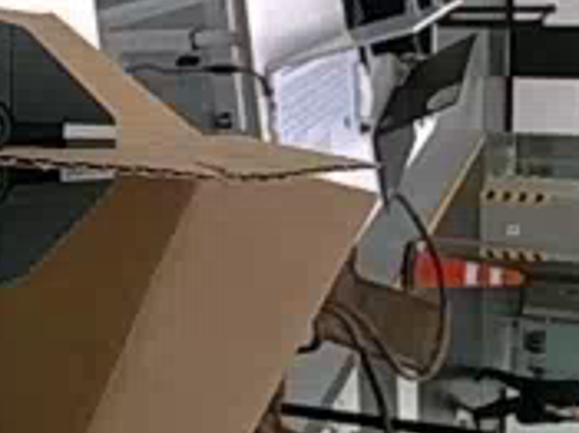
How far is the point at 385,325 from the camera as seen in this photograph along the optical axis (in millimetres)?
2348

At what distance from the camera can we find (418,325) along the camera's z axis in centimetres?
235.0

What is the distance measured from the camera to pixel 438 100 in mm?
1520

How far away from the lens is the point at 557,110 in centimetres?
950.1

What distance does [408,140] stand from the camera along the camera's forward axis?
1844 millimetres

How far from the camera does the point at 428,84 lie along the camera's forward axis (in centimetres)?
156.7

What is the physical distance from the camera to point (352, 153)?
1446 millimetres

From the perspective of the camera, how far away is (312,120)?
1.222 metres

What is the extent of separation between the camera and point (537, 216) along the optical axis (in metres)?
7.622
